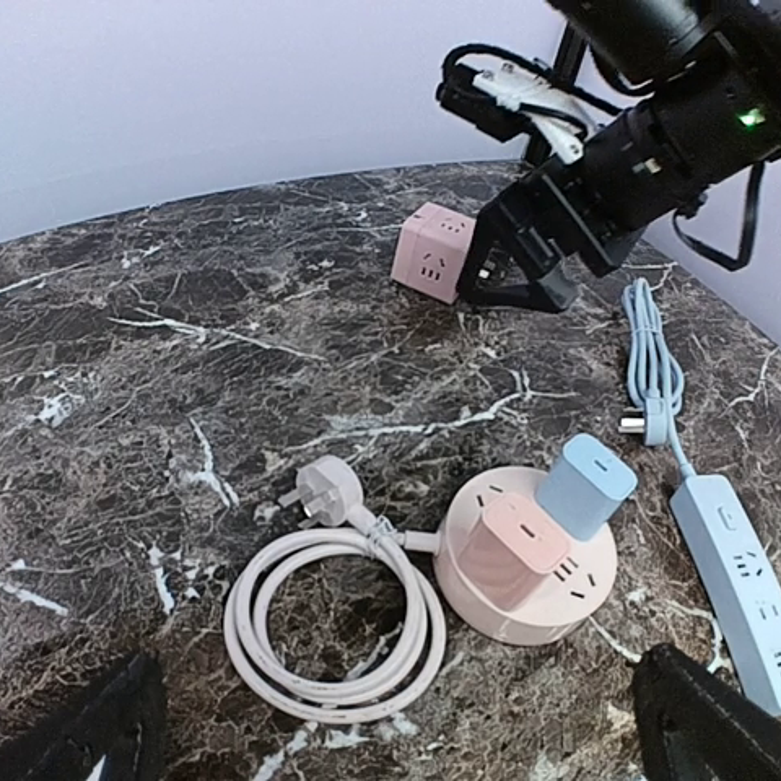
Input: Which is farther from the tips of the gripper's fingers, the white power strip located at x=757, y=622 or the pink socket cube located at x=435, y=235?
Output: the pink socket cube
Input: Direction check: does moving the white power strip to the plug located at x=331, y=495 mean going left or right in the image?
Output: left
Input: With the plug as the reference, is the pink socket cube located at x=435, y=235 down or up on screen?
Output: up
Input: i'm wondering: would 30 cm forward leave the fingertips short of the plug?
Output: nope
